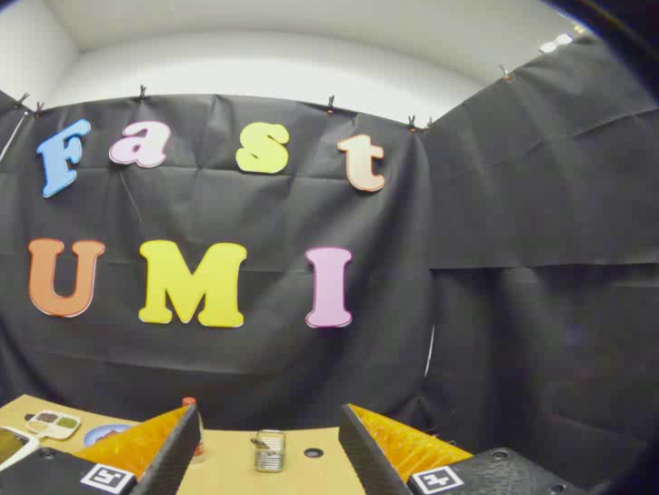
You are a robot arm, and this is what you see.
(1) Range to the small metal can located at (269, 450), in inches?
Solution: about 20.6 in
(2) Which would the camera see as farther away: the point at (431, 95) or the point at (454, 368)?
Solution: the point at (431, 95)
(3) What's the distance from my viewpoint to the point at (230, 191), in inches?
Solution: about 37.4 in
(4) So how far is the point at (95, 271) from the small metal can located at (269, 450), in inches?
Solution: about 33.4 in
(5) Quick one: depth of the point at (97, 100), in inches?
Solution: about 31.3 in
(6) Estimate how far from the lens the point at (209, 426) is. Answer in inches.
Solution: about 30.9 in
